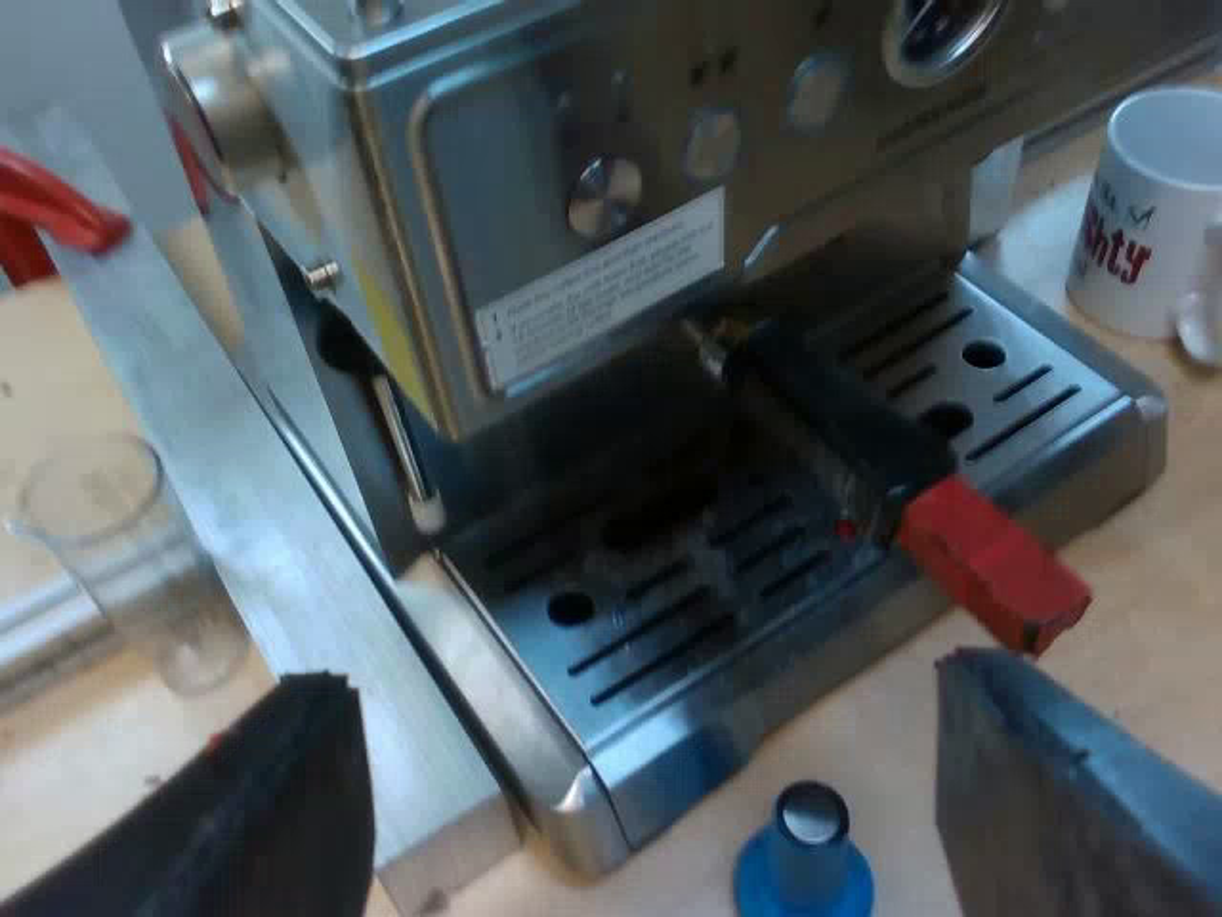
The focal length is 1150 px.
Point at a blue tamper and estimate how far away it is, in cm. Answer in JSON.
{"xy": [806, 854], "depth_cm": 37.8}
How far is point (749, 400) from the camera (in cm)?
34.4
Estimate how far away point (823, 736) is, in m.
0.476
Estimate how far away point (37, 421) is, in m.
0.621
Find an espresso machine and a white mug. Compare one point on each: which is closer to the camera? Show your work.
Espresso machine: at (573, 211), depth ≈ 25.7 cm
White mug: at (1156, 211), depth ≈ 54.6 cm
Compare the depths: 25.7 < 54.6
Closer: espresso machine
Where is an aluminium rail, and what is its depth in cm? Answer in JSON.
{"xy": [249, 497], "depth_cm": 51.0}
